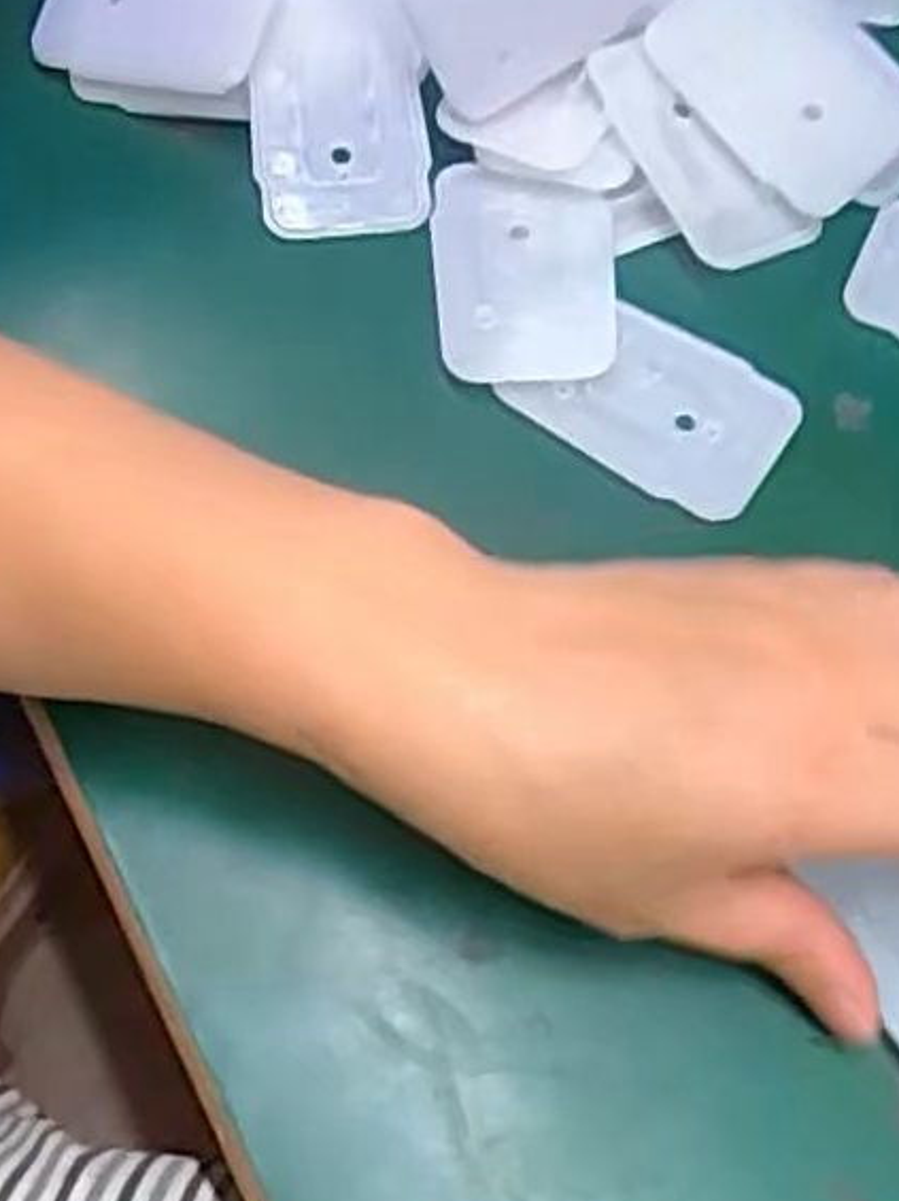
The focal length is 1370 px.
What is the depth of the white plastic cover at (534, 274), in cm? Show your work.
Edges: (497, 172), (497, 386)
Physical span ≈ 5.4 cm
Apparent span = 386 - 172 = 214 px
Depth = focal length · physical span / apparent span = 1370 · 5.4 / 214 = 34.6 cm
